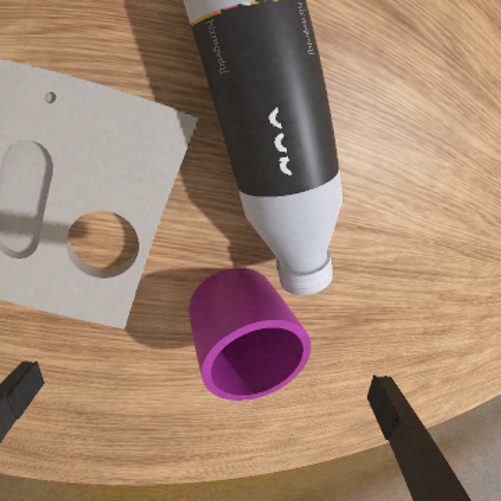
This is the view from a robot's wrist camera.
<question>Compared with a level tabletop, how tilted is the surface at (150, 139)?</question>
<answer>Approx. 0°.</answer>
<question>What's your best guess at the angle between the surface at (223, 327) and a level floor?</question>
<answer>Approx. 90°.</answer>
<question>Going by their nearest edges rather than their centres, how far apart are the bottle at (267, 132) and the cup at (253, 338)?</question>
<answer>Approx. 0.005 meters.</answer>
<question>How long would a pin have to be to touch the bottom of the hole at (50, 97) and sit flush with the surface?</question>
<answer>Approx. 0.004 meters.</answer>
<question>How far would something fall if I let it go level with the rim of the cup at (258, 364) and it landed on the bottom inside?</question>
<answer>Approx. 0.047 meters.</answer>
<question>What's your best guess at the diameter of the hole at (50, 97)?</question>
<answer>Approx. 0.005 meters.</answer>
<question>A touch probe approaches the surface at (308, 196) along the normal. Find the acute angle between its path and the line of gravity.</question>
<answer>Approx. 5°.</answer>
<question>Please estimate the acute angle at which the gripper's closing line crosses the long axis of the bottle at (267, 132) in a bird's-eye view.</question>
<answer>Approx. 74°.</answer>
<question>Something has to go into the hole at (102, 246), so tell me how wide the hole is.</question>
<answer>Approx. 0.038 meters.</answer>
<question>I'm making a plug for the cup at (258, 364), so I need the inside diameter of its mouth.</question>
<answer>Approx. 0.051 meters.</answer>
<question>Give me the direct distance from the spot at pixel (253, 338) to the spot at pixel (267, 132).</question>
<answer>Approx. 0.138 meters.</answer>
